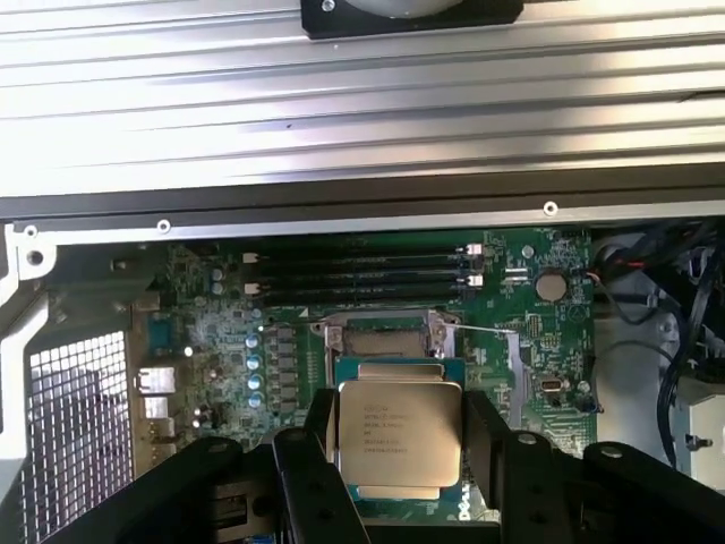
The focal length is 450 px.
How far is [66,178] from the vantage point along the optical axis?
342 mm

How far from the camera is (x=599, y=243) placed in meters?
0.317

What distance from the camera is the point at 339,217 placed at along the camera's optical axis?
0.156 metres

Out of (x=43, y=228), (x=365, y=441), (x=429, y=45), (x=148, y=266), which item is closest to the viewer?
(x=365, y=441)

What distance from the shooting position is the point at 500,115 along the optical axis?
0.326m

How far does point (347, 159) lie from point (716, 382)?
26.5 centimetres

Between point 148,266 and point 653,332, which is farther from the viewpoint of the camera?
point 653,332

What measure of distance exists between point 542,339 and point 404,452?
20.2cm

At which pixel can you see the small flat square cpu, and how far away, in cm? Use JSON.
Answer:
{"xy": [398, 435], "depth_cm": 13.6}

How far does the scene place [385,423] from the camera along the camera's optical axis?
13.6 cm

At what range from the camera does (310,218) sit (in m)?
0.156

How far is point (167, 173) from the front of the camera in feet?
1.104

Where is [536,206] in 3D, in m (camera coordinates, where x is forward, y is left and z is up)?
(0.154, -0.061, 0.024)

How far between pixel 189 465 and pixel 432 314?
224 mm

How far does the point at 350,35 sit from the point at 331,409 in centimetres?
29.0

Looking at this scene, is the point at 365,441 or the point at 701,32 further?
the point at 701,32

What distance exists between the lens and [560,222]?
159 millimetres

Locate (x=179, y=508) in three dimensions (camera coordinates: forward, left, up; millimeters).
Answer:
(84, 35, -44)
